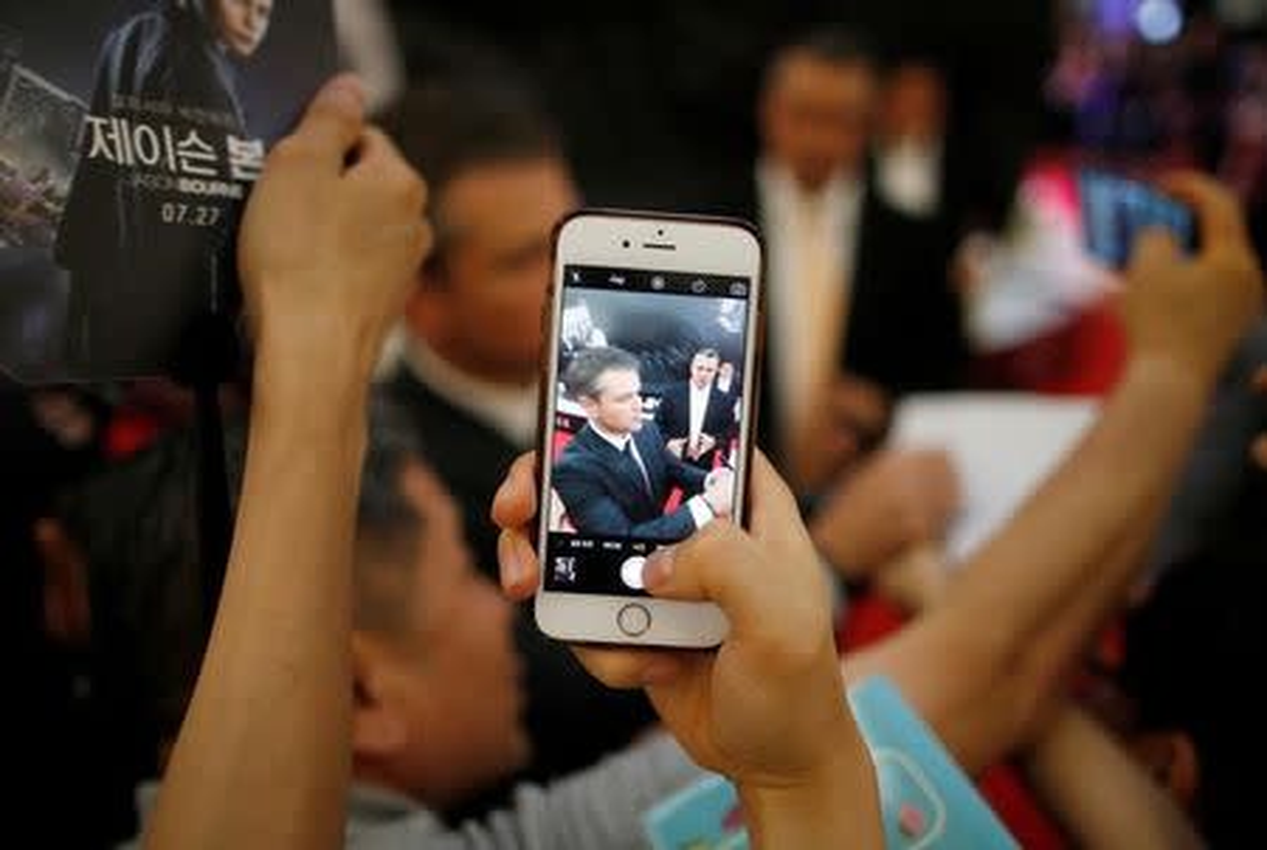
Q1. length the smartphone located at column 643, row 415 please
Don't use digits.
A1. one hundred thirty-seven millimetres

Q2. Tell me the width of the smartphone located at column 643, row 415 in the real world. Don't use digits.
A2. sixty-seven millimetres

